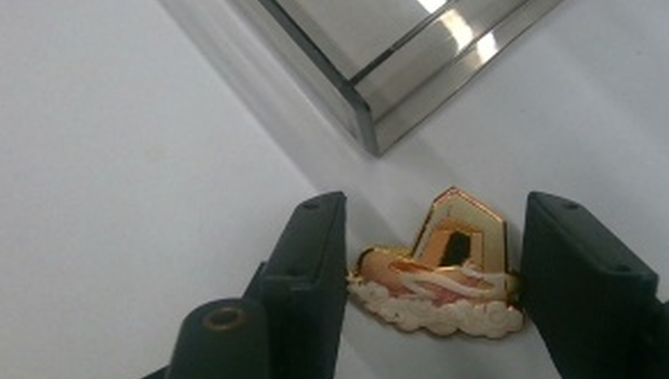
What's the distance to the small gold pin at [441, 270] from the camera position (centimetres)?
8 centimetres

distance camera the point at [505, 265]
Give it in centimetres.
8 centimetres

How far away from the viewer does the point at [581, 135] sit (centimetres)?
11 centimetres

